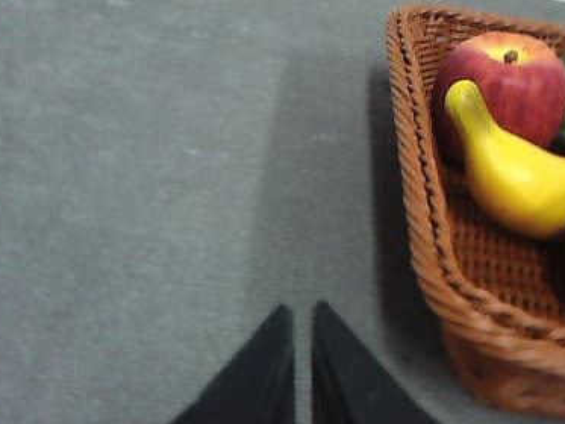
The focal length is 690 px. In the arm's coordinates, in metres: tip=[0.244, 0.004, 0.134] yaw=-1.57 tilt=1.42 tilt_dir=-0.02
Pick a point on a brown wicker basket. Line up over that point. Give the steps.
Brown wicker basket: pixel (473, 294)
Spot straight below the gripper: below the image
Error right in the image ≈ 0.060 m
Error up in the image ≈ 0.075 m
Image right, in the arm's axes = (cos(yaw), sin(yaw)) = (cos(-1.57), sin(-1.57)) = (0.001, -1.000)
Image up, in the arm's axes = (-sin(yaw), cos(yaw)) = (1.000, 0.001)
Move = error right × image right + error up × image up = 0.060 × (0.001, -1.000) + 0.075 × (1.000, 0.001) = (0.075, -0.060) m
New position = tip + move = (0.244, 0.004) + (0.075, -0.060) = (0.319, -0.056) m
Distance to move = √(0.075² + (-0.060)²) = 0.096 m
Lined up before the move (within 0.02 m)? 0.096 ≥ 0.02, so no
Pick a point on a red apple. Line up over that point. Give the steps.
Red apple: pixel (508, 85)
Spot straight below the gripper: below the image
Error right in the image ≈ 0.105 m
Error up in the image ≈ 0.220 m
Image right, in the arm's axes = (cos(yaw), sin(yaw)) = (cos(-1.57), sin(-1.57)) = (0.001, -1.000)
Image up, in the arm's axes = (-sin(yaw), cos(yaw)) = (1.000, 0.001)
Move = error right × image right + error up × image up = 0.105 × (0.001, -1.000) + 0.220 × (1.000, 0.001) = (0.220, -0.105) m
New position = tip + move = (0.244, 0.004) + (0.220, -0.105) = (0.464, -0.101) m
Distance to move = √(0.220² + (-0.105)²) = 0.244 m
Lined up before the move (within 0.02 m)? 0.244 ≥ 0.02, so no
